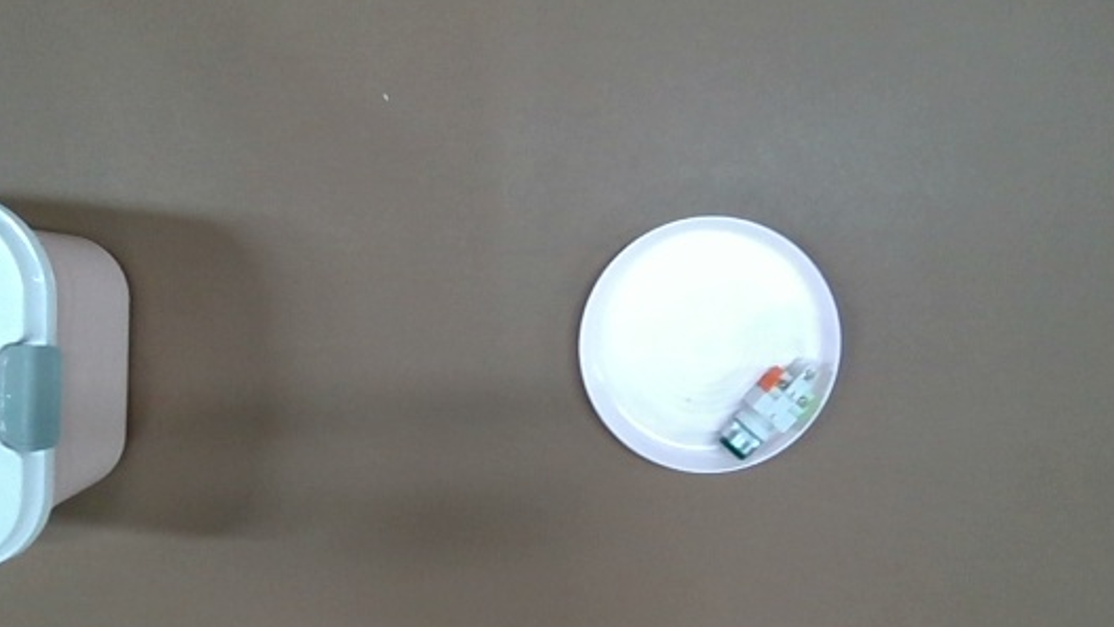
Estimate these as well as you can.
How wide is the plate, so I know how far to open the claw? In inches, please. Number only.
7
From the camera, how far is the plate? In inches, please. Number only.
23
